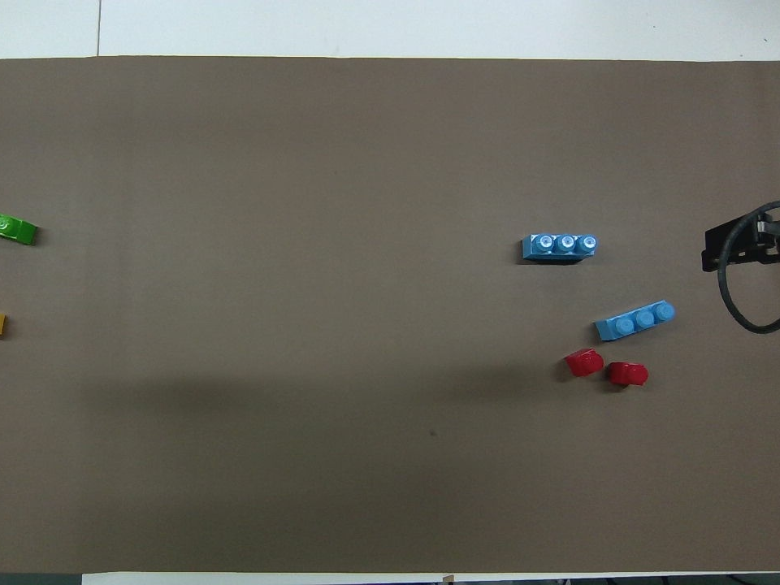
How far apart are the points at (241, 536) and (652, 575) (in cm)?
60.1
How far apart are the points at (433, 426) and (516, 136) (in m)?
0.474
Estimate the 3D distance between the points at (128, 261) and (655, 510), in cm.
87.3
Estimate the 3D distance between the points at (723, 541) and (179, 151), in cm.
100.6
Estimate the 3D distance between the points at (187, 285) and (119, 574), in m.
0.434
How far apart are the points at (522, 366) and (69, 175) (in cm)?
76.5
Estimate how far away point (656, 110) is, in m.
0.890
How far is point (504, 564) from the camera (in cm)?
81.4
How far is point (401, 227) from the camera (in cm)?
87.1
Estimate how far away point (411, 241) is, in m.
0.869
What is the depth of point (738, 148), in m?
0.884
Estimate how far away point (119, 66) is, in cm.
89.2
